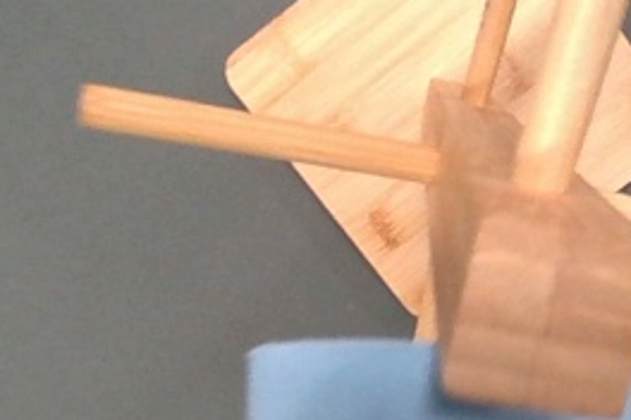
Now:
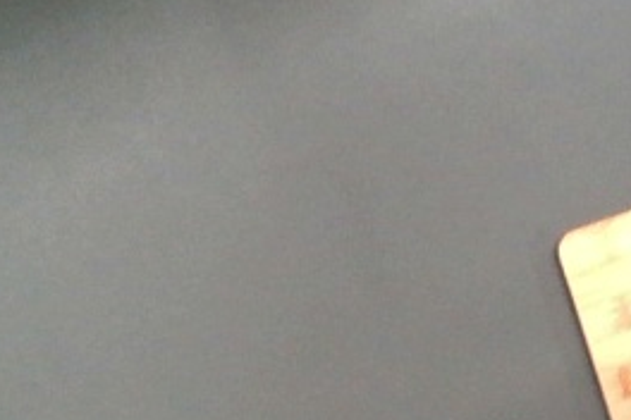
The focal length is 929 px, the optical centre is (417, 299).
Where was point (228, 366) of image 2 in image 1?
out of view
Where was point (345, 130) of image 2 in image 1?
out of view
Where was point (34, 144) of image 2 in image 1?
out of view
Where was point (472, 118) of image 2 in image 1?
out of view
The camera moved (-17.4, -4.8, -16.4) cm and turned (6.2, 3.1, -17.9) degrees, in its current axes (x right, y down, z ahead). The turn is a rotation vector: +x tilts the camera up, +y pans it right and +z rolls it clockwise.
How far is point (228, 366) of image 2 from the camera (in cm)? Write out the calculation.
Same point in image 1: out of view, so can't triangulate
Estimated depth ≈ 62.4 cm
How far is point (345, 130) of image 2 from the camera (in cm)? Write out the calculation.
Same point in image 1: out of view, so can't triangulate
Estimated depth ≈ 59.6 cm
